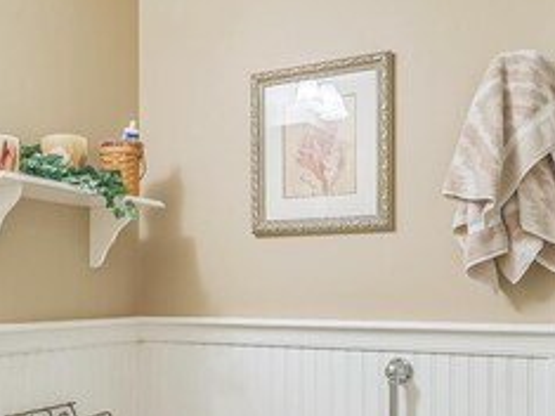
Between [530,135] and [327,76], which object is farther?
[327,76]

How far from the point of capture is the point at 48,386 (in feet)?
5.67

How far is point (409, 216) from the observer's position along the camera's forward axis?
1843mm

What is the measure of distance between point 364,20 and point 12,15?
0.94m

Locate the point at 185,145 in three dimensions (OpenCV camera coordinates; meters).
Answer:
(-0.30, -0.19, 2.16)

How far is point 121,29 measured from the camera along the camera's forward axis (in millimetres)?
2211

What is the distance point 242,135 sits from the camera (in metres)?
2.08

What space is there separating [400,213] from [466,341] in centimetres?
38

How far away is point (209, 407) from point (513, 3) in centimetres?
137

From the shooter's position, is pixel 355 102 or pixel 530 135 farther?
pixel 355 102

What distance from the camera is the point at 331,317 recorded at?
189cm

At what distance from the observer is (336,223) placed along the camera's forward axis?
1.92 metres

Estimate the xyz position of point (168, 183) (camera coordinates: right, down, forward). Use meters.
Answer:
(-0.35, -0.07, 2.17)

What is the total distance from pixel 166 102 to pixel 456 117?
0.91 m

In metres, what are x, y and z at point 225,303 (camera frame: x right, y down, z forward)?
(-0.16, 0.30, 2.04)

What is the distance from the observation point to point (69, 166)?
1705mm

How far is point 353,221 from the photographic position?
74.8 inches

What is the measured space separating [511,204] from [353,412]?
0.67 m

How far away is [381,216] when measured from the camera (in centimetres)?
187

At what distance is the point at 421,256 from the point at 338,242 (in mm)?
234
